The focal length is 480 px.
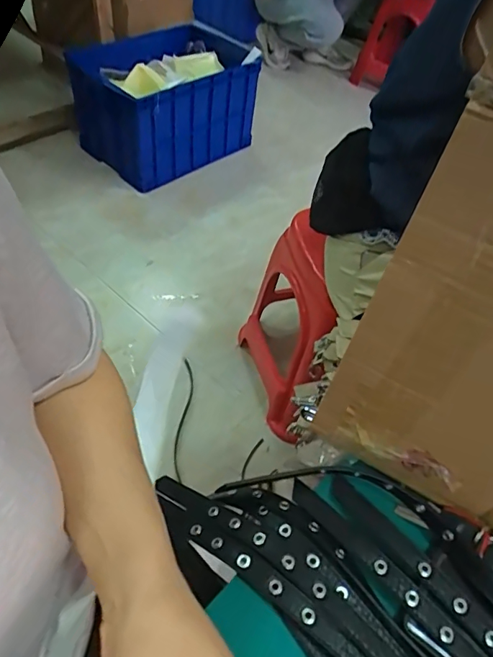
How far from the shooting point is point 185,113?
4.964 feet

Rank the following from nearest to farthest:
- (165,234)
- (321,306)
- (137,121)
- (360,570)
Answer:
(360,570)
(321,306)
(137,121)
(165,234)

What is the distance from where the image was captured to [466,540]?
1.295 feet

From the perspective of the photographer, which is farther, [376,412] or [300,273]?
[300,273]

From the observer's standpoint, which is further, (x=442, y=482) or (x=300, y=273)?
(x=300, y=273)

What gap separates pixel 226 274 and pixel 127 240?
0.366 m

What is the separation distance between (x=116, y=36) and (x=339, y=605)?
1793 mm

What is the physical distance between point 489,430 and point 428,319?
0.317ft

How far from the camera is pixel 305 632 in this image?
0.360 meters

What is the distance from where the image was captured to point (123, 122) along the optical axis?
146.5cm

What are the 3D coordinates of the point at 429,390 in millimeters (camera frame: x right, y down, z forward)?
(138, 47, 364)

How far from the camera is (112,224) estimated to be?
1.650 meters

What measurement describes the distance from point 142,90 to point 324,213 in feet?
3.162

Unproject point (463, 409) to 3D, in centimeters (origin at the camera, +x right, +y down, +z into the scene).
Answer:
(16.0, 6.0, 35.7)

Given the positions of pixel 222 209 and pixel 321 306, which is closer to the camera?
pixel 321 306

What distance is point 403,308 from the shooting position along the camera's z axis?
1.106 ft

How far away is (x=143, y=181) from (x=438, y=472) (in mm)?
1406

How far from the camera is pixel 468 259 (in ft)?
0.967

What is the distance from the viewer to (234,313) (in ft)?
4.896

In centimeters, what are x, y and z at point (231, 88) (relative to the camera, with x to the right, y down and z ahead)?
(-5.2, -83.4, 166.3)

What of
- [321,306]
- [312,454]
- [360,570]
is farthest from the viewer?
[321,306]

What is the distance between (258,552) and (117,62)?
5.228 feet

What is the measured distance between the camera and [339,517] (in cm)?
41.2
